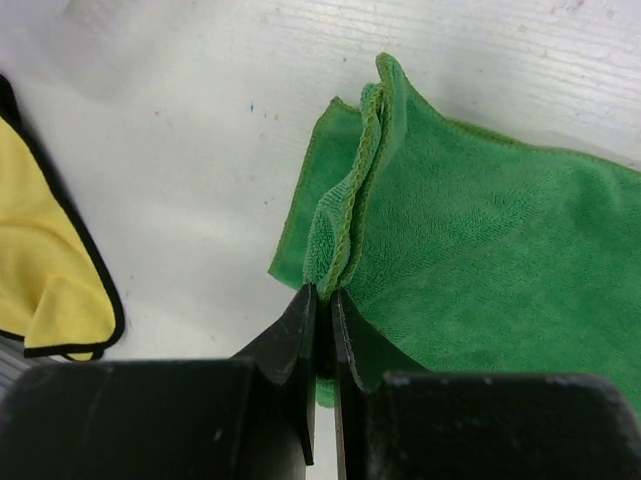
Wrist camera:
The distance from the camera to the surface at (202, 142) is 27.4 cm.
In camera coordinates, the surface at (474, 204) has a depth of 21.9 cm.
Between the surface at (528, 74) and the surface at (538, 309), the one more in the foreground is the surface at (528, 74).
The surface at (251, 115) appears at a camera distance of 25.3 cm.
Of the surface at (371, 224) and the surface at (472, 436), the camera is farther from the surface at (371, 224).
